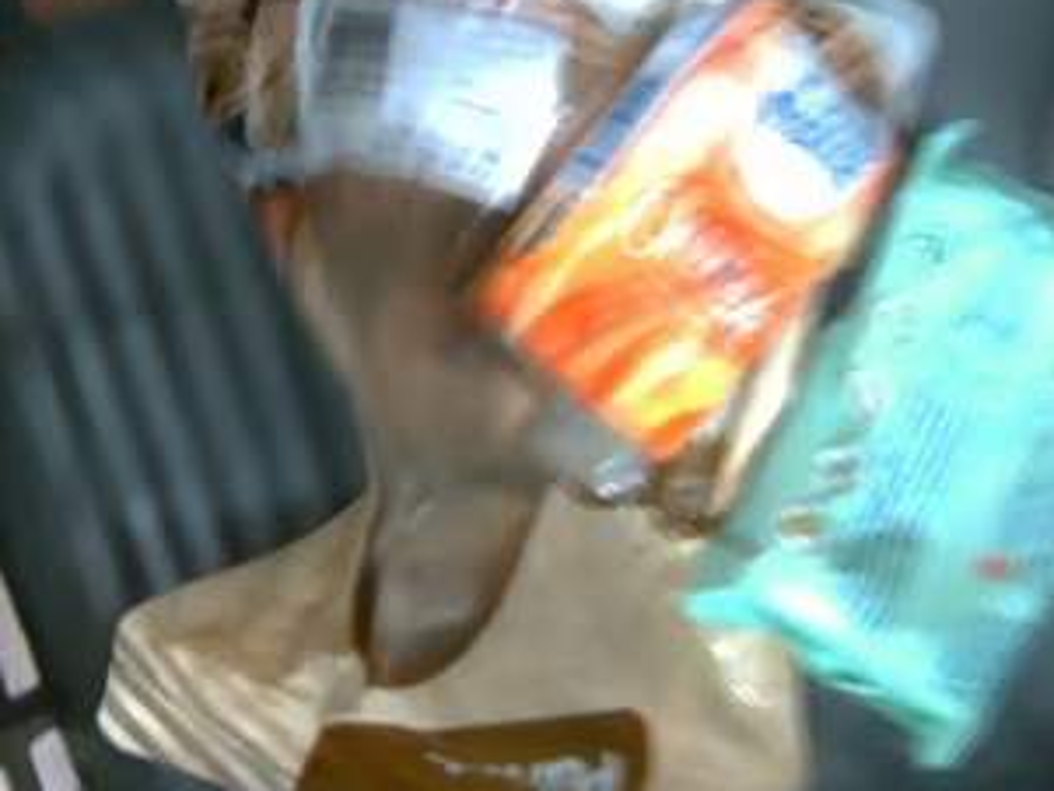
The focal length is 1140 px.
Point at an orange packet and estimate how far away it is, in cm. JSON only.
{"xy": [695, 222], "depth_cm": 21.1}
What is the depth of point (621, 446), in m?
0.229
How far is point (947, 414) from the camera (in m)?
0.248
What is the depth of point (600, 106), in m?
0.209
